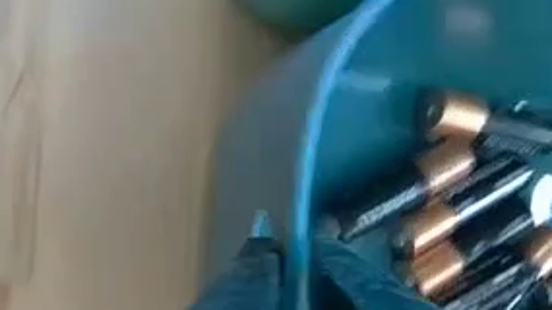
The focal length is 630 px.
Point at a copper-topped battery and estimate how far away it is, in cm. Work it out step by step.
Position in the image: (442, 165)
Opposite edges: (339, 231), (469, 149)
Size in the image = √((469 − 339)² + (231 − 149)²) = 154 px
Real size ≈ 5.0 cm
Distance from the camera = focal length × real size / size in the image = 630 × 5.0 / 154 = 20.5 cm
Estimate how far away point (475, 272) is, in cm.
21.0
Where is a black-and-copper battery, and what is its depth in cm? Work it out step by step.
Position in the image: (496, 181)
Opposite edges: (393, 248), (521, 163)
Size in the image = √((521 − 393)² + (248 − 163)²) = 154 px
Real size ≈ 5.3 cm
Distance from the camera = focal length × real size / size in the image = 630 × 5.3 / 154 = 21.7 cm
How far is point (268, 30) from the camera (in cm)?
20.3
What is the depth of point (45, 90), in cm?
18.2
